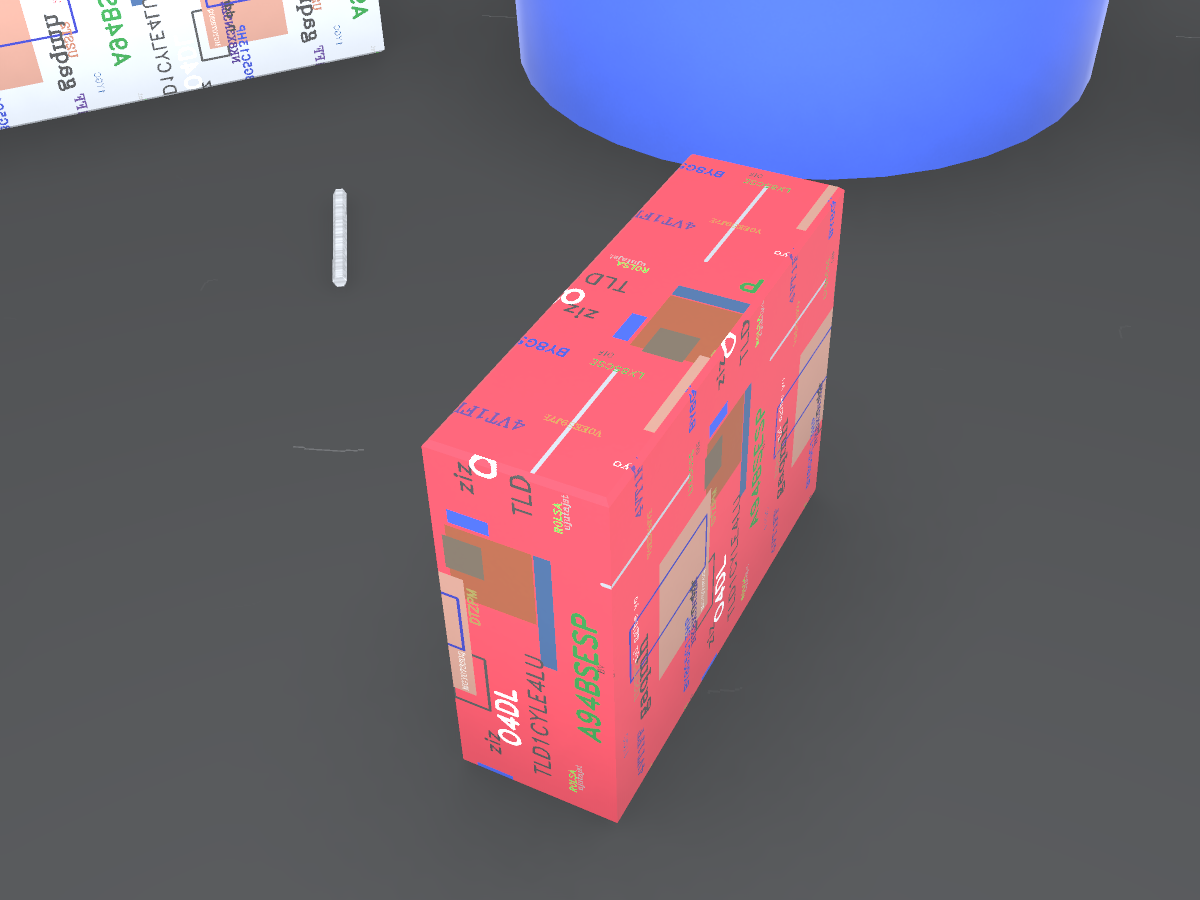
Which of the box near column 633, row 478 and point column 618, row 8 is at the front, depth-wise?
That's the box near column 633, row 478.
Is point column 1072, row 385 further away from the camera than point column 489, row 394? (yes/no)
yes
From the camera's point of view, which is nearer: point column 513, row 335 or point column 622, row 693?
Going with point column 622, row 693.
